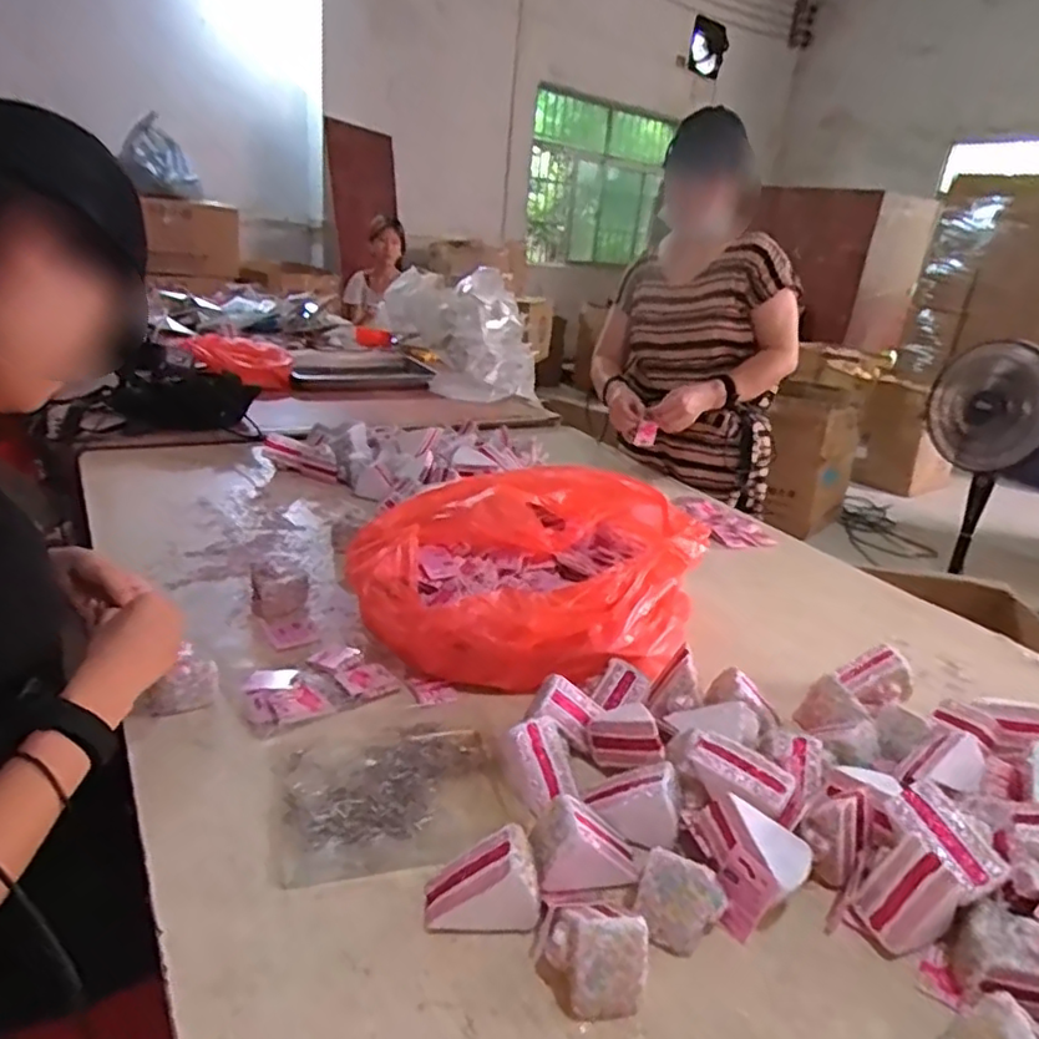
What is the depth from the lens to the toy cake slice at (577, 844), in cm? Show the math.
Edges: (531, 847), (630, 847)
Real span parallel to the image plane ≈ 8.3 cm
Apparent span = 630 − 531 = 99 px
Focal length ≈ 730 px
Distance = focal length × real span / apparent span = 730 × 8.3 / 99 = 61.2 cm
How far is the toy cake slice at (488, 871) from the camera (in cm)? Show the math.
Edges: (426, 886), (539, 886)
Real span parallel to the image plane ≈ 8.8 cm
Apparent span = 539 − 426 = 113 px
Distance = focal length × real span / apparent span = 730 × 8.8 / 113 = 56.8 cm
